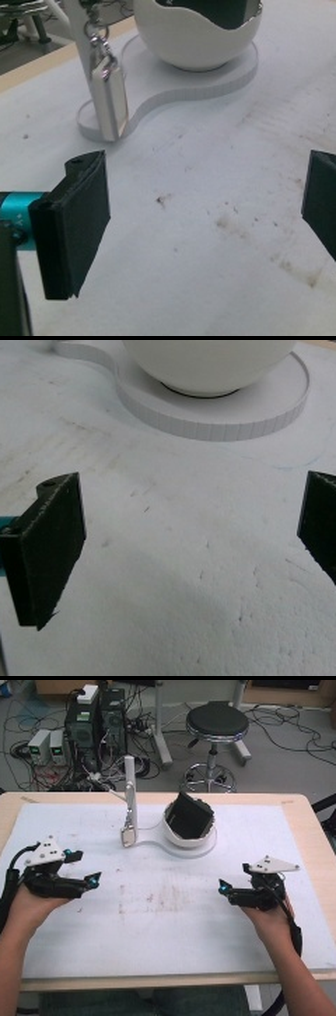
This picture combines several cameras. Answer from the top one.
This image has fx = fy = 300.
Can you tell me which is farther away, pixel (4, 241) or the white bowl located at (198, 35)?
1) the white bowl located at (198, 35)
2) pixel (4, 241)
1) the white bowl located at (198, 35)
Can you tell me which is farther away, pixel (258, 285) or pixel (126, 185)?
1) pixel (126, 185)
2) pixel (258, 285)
1) pixel (126, 185)
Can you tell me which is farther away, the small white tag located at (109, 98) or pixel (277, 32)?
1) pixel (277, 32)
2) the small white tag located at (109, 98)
1) pixel (277, 32)
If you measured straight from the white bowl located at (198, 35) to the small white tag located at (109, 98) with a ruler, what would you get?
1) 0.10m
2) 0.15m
1) 0.10m
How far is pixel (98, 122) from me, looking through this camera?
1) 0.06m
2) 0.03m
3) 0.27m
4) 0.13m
3) 0.27m
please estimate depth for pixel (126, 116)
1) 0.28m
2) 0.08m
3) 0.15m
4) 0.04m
1) 0.28m
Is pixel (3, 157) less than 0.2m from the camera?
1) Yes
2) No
2) No
